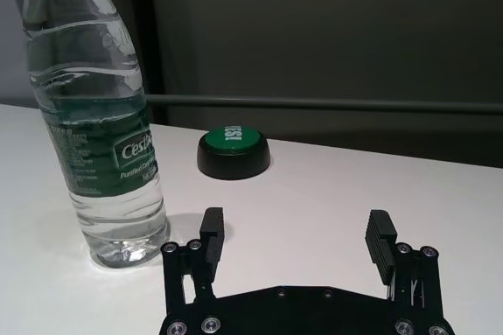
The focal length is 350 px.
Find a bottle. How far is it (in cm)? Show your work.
Pixel: (81, 59)
Endpoints: (46, 124), (143, 97)
Size in the image = sqrt((143 - 46)^2 + (124 - 97)^2) = 101 px
Actual size: about 6.0 cm
Distance from the camera = focal length * actual size / size in the image = 350 * 6.0 / 101 = 20.8 cm
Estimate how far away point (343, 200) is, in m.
0.352
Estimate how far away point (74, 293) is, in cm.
24.9
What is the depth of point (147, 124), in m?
0.237
